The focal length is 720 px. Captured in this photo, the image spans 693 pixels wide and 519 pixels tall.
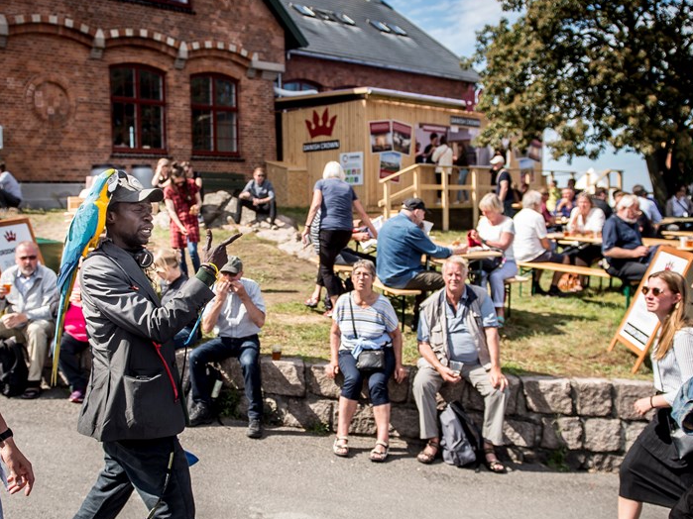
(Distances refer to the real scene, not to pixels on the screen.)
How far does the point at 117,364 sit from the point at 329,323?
198 inches

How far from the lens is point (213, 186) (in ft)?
60.1

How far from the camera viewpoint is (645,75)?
57.8ft

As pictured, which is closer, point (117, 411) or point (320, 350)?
point (117, 411)

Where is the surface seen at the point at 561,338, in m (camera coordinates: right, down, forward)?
(2.27, 0.83, 7.60)

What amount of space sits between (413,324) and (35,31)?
41.2 feet

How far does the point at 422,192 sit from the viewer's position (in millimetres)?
18885

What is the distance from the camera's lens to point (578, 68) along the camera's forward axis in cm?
1822

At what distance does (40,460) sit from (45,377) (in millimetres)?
1803

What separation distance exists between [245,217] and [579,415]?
1003cm

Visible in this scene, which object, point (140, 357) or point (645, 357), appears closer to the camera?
point (140, 357)

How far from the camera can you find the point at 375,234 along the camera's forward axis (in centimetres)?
909

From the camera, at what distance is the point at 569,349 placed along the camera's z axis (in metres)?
7.23

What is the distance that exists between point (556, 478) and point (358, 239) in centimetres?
476

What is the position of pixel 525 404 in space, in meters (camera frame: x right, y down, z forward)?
(1.44, 1.16, 5.76)

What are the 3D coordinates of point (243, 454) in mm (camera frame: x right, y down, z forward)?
(-788, 1489, 5469)

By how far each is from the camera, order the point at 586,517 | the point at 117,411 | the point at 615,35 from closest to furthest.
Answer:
the point at 117,411, the point at 586,517, the point at 615,35

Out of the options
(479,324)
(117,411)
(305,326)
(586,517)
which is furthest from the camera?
(305,326)

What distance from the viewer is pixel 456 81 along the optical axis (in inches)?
1170

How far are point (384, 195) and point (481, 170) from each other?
3.49 metres

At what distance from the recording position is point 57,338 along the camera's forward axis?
3.42 meters

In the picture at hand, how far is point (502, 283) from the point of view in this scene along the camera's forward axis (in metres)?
8.25
